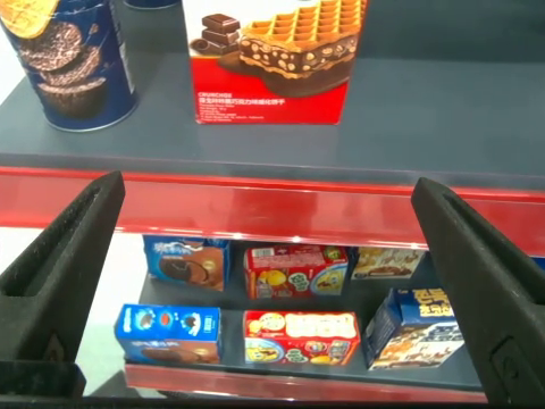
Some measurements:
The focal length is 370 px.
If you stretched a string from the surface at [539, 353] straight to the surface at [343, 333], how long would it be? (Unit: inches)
The distance from the surface at [539, 353] to the surface at [343, 333] is 17.0 inches.

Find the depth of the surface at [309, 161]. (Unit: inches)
The z-distance from the camera to the surface at [309, 161] is 9.0 inches.

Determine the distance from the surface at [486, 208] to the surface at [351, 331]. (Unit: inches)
As the crow flies, the surface at [486, 208] to the surface at [351, 331] is 12.0 inches.

